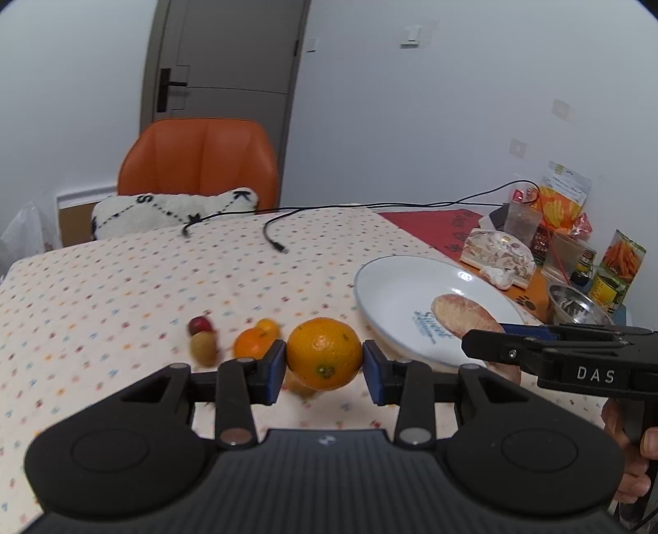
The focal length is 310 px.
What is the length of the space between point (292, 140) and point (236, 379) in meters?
1.84

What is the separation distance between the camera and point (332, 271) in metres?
0.41

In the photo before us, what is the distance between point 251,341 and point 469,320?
6.35 inches

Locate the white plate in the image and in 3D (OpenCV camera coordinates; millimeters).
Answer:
(383, 284), at (67, 11, 363)

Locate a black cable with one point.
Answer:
(277, 245)

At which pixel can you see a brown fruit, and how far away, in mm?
(204, 347), 229 mm

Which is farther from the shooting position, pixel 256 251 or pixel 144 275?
pixel 256 251

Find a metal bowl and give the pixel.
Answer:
(576, 304)

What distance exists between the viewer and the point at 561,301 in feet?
1.27

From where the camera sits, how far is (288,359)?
144 millimetres

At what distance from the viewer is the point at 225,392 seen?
3.14 inches

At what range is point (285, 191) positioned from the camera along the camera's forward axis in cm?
187.4

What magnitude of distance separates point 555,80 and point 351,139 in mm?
946

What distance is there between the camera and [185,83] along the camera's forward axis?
1.22 meters

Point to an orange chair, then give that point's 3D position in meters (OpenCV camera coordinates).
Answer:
[202, 160], at (-0.375, -0.343, 0.825)

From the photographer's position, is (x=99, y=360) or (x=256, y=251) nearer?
(x=99, y=360)

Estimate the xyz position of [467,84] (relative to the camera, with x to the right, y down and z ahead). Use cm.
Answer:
(48.4, -65.1, 81.9)

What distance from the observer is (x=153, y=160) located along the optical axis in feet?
2.43

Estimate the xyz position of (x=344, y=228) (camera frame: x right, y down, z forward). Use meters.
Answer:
(0.031, -0.083, 0.546)

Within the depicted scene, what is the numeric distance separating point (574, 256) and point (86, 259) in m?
0.87

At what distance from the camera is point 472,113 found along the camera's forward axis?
84.3 centimetres
